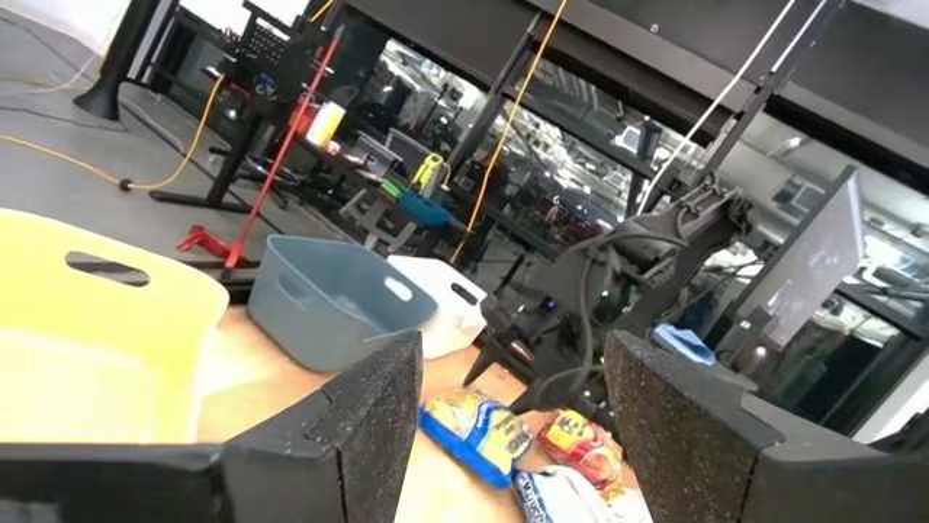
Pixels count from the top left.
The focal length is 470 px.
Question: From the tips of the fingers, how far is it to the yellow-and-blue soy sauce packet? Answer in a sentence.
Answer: The separation between the fingertips and the yellow-and-blue soy sauce packet measures 40.8 centimeters.

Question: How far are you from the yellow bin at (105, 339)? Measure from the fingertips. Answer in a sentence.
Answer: Measured at the fingertips, my distance to the yellow bin is 33.8 centimeters.

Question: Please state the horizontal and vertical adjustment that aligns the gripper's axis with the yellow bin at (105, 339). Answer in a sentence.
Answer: The sideways and vertical offset from the gripper's axis to the yellow bin at (105, 339) is 26.2 centimeters to the left and 10.2 centimeters down.

